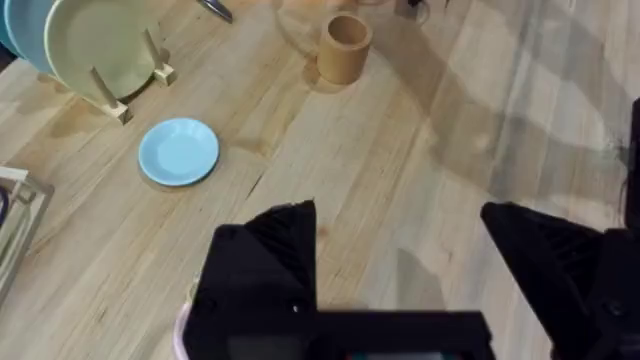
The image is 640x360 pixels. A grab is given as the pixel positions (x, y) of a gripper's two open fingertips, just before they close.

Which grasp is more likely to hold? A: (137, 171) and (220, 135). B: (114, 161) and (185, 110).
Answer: A

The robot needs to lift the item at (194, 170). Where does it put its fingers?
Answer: [[137, 172], [222, 138]]

